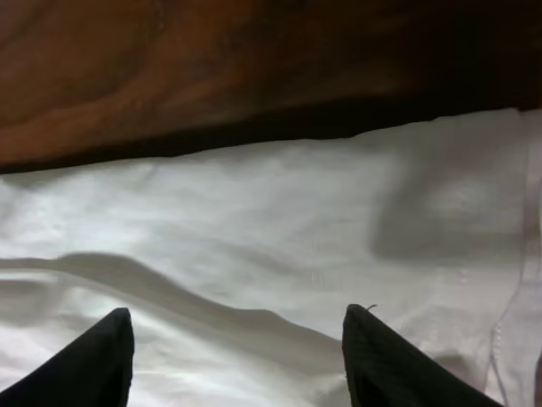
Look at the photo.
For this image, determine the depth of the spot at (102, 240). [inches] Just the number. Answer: 6.7
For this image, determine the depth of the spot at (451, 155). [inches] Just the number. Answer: 4.4
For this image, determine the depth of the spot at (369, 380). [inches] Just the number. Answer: 3.2
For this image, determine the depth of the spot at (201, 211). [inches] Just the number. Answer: 5.7
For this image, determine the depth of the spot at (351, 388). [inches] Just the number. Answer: 3.6
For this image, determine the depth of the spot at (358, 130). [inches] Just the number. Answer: 4.9
